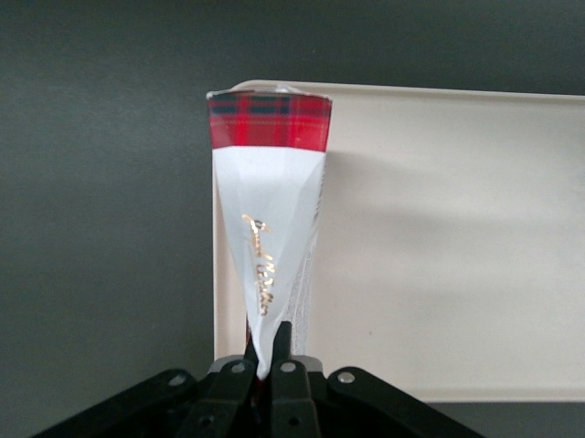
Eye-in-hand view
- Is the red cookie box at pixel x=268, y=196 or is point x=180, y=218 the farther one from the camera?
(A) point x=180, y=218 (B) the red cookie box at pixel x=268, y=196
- A
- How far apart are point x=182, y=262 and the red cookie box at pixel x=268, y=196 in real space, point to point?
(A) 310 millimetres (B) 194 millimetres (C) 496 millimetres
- B
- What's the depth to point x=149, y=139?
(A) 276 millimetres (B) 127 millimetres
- A
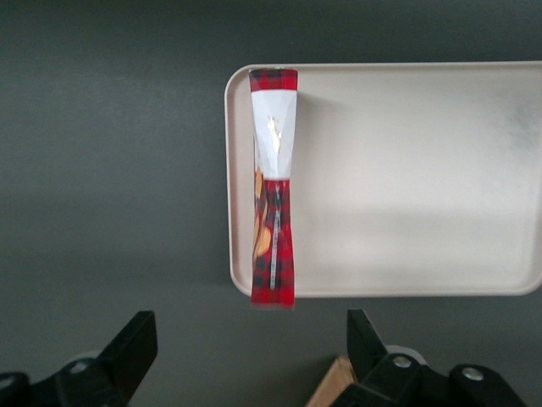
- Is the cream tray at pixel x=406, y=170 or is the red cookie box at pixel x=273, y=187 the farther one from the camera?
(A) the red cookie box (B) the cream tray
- B
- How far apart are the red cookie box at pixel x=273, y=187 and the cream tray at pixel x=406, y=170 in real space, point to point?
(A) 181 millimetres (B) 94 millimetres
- A
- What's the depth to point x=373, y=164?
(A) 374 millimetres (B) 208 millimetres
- A
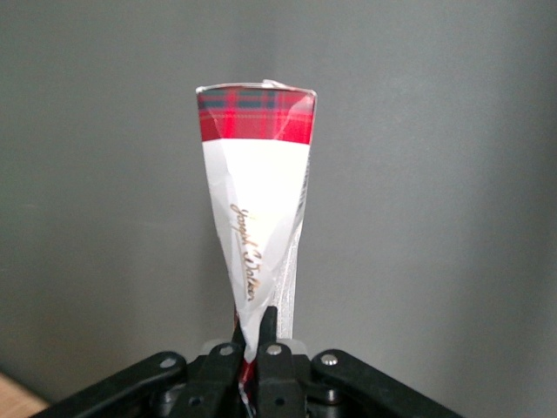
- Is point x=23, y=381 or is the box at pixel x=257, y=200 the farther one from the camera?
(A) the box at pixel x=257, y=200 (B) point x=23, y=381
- B
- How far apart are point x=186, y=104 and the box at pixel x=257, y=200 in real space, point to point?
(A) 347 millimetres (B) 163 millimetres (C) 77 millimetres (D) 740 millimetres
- A
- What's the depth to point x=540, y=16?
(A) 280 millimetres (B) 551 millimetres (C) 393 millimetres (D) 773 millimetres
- C
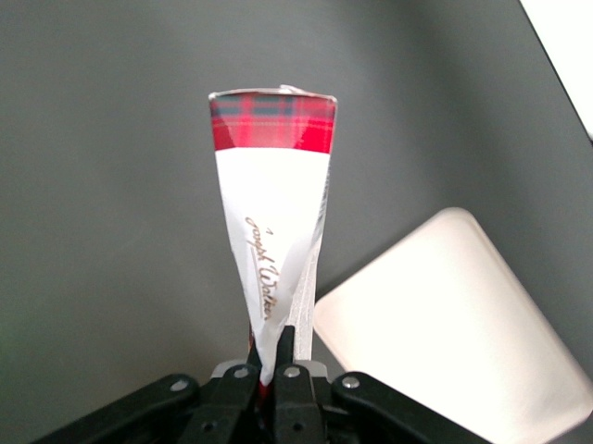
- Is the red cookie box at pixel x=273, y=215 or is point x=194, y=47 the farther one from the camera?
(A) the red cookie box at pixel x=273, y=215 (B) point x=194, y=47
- B
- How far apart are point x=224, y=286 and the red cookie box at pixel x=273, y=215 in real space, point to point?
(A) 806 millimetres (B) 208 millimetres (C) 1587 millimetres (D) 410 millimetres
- D
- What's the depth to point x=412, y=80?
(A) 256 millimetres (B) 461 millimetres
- B
